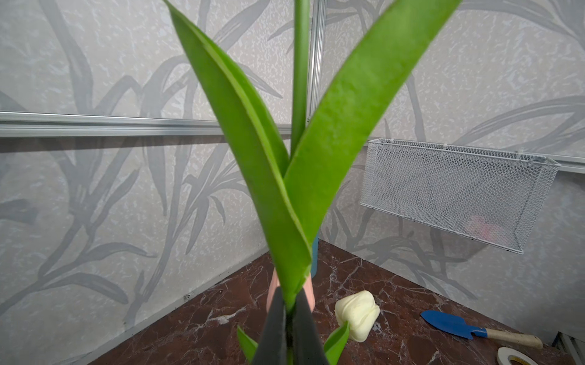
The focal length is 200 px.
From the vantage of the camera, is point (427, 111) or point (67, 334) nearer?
point (67, 334)

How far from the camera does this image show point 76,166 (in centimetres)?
33.3

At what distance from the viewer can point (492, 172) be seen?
482 millimetres

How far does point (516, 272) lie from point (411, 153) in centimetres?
36.9

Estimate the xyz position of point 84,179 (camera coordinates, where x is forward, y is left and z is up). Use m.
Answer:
(0.344, 0.348, 0.004)

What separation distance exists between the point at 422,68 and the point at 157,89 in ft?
2.135

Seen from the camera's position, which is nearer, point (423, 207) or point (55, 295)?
point (55, 295)

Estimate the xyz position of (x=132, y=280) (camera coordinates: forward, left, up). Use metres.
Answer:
(0.430, 0.334, -0.194)

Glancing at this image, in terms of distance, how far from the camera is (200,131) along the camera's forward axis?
1.444ft

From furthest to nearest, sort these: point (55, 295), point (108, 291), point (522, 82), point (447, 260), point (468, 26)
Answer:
point (447, 260), point (468, 26), point (522, 82), point (108, 291), point (55, 295)

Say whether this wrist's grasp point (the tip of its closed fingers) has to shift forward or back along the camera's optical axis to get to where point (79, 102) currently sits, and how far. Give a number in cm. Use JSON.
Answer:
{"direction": "forward", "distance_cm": 22.6}

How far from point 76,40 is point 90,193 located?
22.3cm

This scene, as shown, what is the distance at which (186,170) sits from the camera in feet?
1.558

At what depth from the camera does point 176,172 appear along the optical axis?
0.458 metres

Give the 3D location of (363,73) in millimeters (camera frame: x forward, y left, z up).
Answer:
(57, -20, 28)

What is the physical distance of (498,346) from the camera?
17.15 inches

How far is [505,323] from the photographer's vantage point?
0.533 metres

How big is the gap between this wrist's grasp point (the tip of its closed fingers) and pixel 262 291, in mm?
497

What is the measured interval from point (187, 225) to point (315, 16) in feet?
2.361

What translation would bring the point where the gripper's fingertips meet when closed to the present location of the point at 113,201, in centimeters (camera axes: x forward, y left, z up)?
(28.6, 33.1, 1.7)

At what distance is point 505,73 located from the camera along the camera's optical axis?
1.524 feet

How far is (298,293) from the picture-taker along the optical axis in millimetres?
86

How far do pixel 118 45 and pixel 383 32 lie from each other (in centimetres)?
46.2

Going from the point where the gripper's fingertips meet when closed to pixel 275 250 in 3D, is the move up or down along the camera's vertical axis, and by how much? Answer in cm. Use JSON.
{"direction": "up", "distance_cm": 2.8}

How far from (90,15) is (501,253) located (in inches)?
37.70

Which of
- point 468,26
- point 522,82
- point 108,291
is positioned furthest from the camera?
point 468,26

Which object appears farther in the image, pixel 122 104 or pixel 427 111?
pixel 427 111
